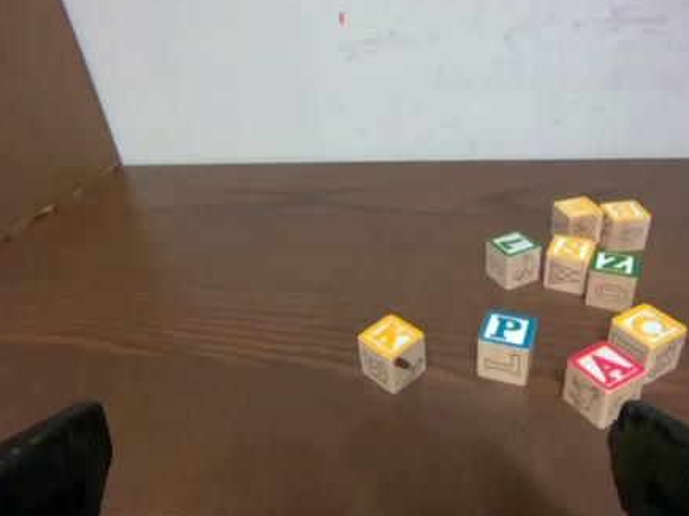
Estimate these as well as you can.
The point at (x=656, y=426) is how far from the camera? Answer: The point at (x=656, y=426) appears at a camera distance of 8.1 cm.
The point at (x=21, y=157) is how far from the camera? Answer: The point at (x=21, y=157) appears at a camera distance of 58.8 cm.
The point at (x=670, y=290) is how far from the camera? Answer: The point at (x=670, y=290) appears at a camera distance of 36.3 cm.
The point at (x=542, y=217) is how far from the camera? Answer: The point at (x=542, y=217) appears at a camera distance of 47.1 cm.
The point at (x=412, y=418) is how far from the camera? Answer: The point at (x=412, y=418) appears at a camera distance of 29.8 cm.
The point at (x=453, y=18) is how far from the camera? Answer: The point at (x=453, y=18) appears at a camera distance of 52.7 cm.
